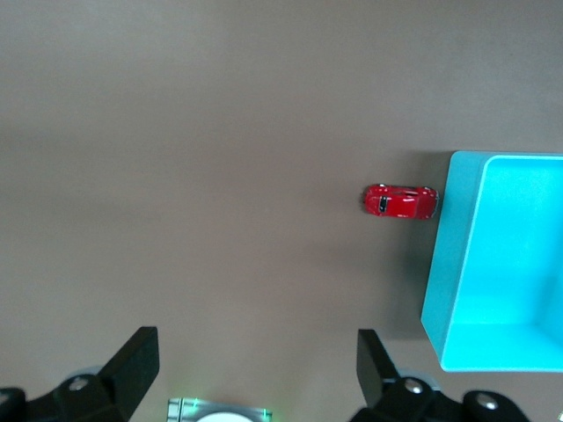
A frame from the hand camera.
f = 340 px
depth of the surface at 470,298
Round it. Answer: 23in
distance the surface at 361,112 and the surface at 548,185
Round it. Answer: 12in
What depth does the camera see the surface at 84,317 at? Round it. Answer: 23in
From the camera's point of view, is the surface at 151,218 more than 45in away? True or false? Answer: False
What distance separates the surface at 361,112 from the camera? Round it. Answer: 19in
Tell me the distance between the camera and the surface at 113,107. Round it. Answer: 18in
